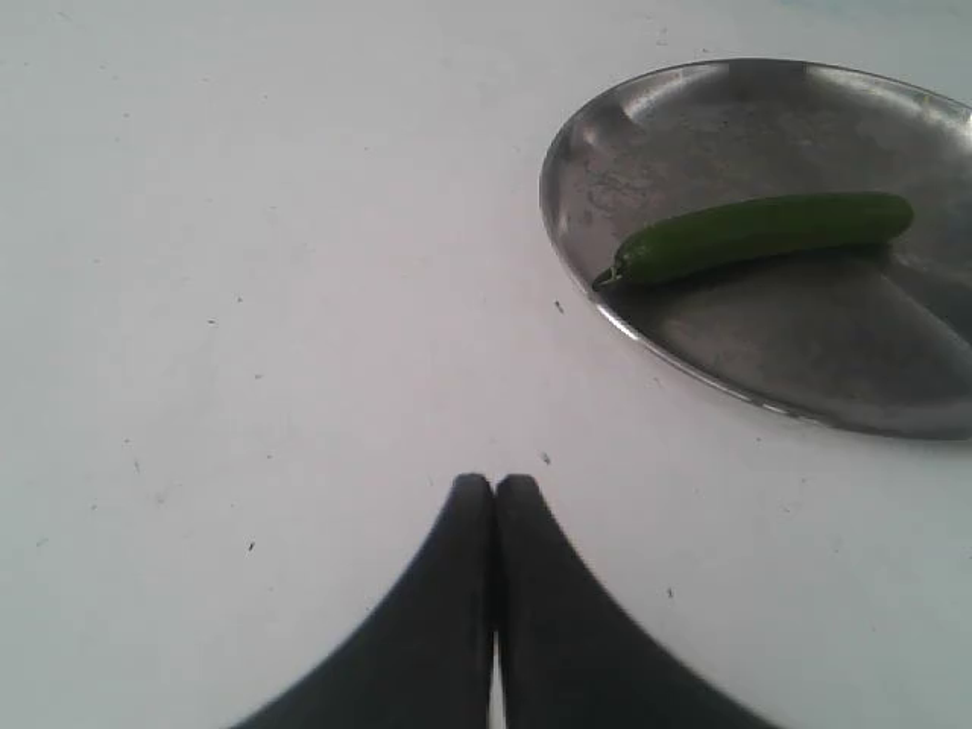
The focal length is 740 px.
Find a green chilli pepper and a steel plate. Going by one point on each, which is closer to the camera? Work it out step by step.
Green chilli pepper: pixel (760, 237), depth ≈ 27.0 cm
Steel plate: pixel (728, 108), depth ≈ 36.6 cm
Compare the depths: 27.0 < 36.6
Answer: green chilli pepper
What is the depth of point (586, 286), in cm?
27.5
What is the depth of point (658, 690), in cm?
6.4
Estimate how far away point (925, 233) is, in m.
0.307
